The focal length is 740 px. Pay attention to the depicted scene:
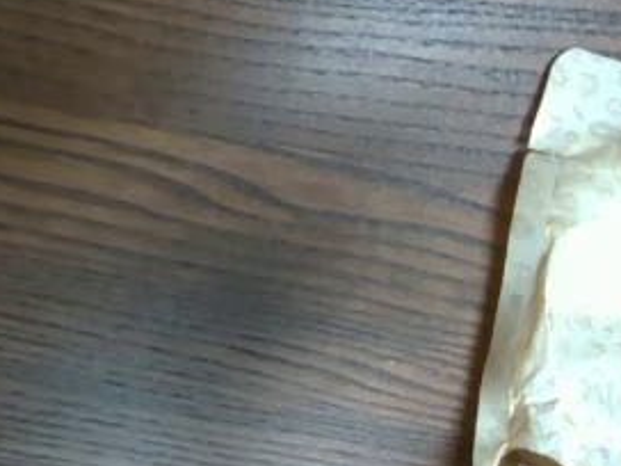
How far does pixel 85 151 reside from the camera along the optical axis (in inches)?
7.38

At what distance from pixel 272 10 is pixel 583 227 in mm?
95

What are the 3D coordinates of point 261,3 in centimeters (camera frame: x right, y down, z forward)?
(-1.2, -5.6, 18.1)

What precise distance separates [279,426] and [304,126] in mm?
87

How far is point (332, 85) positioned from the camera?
18.8cm

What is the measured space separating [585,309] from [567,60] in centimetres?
6.4

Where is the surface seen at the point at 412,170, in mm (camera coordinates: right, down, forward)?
(26, -16, 196)

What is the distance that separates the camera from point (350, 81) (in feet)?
0.617

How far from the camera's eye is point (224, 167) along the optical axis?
19.2 centimetres

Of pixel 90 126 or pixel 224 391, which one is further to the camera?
pixel 224 391

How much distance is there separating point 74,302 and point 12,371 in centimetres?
2.8

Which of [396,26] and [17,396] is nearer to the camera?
[396,26]

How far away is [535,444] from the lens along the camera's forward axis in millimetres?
195

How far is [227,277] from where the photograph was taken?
0.657 feet

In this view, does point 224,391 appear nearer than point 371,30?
No

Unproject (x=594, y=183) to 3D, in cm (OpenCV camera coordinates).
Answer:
(7.2, -1.2, 19.0)

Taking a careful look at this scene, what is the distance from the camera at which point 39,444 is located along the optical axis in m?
0.210

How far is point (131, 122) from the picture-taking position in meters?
0.186

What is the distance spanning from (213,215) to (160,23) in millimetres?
50

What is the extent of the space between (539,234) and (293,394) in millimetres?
81

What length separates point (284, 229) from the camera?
0.198 metres
